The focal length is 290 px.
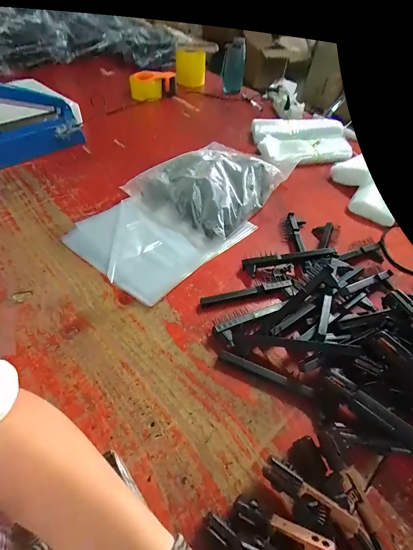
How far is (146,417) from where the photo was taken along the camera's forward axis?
1.333 feet

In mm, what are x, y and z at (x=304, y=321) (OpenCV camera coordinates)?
(169, 80, 511)

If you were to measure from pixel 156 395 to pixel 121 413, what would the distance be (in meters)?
0.052

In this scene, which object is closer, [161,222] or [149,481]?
[149,481]

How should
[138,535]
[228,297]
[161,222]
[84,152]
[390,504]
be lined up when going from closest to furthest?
1. [138,535]
2. [390,504]
3. [228,297]
4. [161,222]
5. [84,152]

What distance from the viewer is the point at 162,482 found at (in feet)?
1.181

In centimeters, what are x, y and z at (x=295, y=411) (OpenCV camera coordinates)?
(12.8, 19.7, 42.4)

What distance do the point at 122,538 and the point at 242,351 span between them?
28.6 centimetres

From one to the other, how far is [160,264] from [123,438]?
1.030ft

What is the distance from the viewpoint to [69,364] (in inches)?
17.58

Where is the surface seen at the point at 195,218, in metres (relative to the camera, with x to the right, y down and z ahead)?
(-0.023, -0.125, 0.650)

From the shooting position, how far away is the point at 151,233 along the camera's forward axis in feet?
2.089

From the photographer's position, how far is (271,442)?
39.7 cm

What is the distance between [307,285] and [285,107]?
872mm

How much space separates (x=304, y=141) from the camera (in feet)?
3.044

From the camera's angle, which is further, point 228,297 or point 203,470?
point 228,297

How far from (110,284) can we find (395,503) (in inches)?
20.53

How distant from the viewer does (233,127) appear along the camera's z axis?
3.930 ft

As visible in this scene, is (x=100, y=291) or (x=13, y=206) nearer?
(x=100, y=291)

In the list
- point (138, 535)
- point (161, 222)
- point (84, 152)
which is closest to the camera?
point (138, 535)

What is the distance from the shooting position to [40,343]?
1.523 feet

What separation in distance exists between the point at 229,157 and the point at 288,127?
25.8 centimetres

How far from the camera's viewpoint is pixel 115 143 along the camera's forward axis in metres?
0.920
